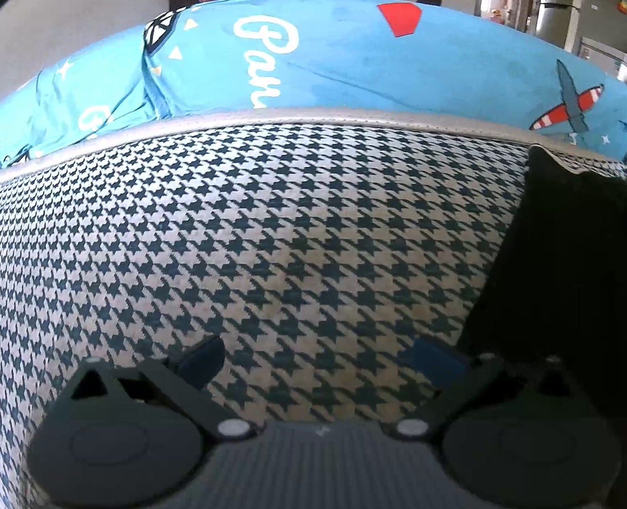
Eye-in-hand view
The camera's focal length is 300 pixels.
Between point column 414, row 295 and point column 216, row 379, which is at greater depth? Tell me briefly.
Point column 414, row 295 lies farther out.
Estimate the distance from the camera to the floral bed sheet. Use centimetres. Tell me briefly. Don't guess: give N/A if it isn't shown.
N/A
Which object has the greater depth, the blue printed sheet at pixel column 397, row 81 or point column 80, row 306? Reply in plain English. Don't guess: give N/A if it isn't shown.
The blue printed sheet at pixel column 397, row 81, I'd say.
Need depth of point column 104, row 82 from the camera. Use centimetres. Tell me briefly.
The camera is 32.5 cm from point column 104, row 82.
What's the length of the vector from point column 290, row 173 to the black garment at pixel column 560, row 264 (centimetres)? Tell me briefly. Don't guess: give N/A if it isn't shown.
Looks like 25.7 cm.
